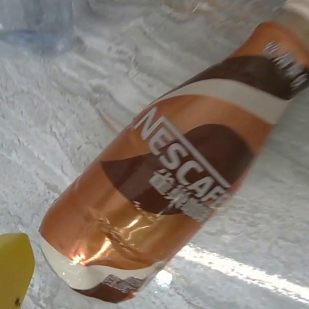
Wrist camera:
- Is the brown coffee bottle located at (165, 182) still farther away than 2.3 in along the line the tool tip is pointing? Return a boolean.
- False
